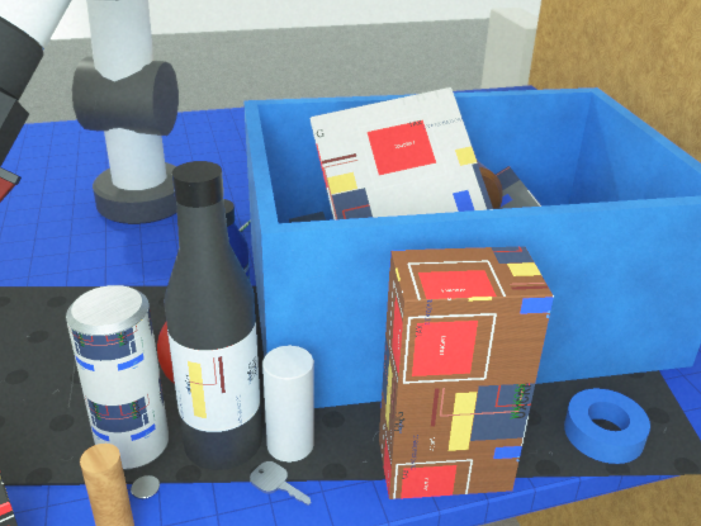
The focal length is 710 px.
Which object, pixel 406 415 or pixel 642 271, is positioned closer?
pixel 406 415

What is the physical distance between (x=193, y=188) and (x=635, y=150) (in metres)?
0.454

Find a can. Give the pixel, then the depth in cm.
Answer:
(119, 372), 48.0 cm

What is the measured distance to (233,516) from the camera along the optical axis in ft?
1.661

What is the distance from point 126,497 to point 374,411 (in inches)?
8.34

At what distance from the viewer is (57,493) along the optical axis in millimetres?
519

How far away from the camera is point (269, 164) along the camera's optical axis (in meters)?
0.735

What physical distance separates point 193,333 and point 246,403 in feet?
0.255

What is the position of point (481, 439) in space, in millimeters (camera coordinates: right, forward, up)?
(89, 492, -120)

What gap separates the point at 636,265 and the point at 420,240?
0.609ft

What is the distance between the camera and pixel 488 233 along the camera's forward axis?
20.70 inches

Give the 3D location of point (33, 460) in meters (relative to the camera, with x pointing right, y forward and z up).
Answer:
(-0.236, 0.540, -0.147)

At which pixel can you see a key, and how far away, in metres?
[275, 481], 0.526 metres

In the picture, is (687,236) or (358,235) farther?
(687,236)

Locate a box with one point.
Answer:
[459,368]

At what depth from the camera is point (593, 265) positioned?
1.837 ft

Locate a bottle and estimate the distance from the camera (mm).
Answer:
(212,327), 464 mm

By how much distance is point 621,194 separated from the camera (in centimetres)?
71.3

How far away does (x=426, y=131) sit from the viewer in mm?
658

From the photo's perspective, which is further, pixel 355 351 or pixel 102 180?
pixel 102 180

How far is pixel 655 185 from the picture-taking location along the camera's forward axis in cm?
65.4
